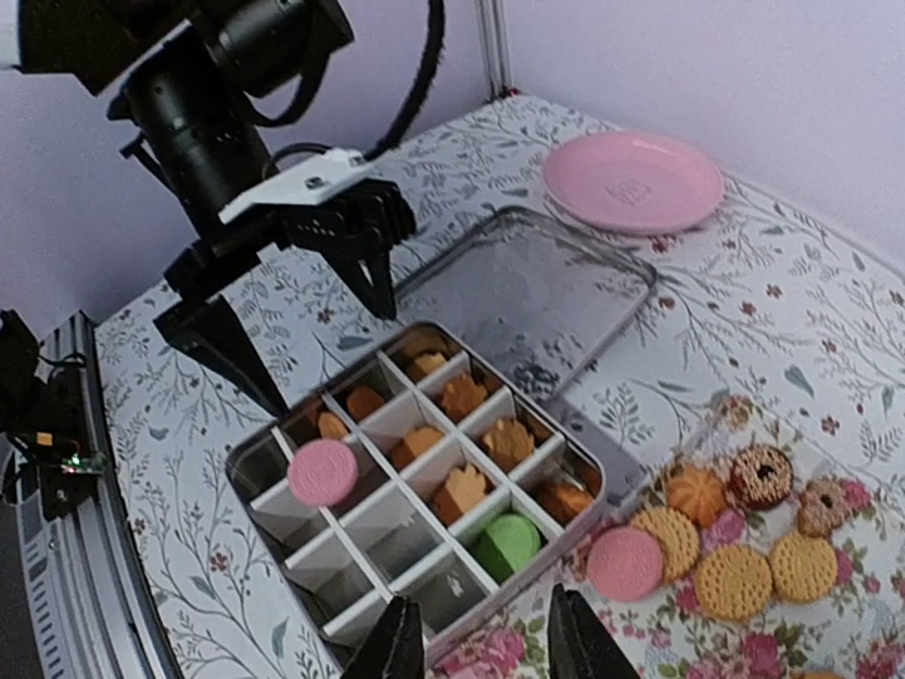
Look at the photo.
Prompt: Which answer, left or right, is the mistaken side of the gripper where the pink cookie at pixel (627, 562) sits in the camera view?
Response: left

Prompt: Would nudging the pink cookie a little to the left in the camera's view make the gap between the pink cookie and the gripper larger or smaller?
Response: smaller

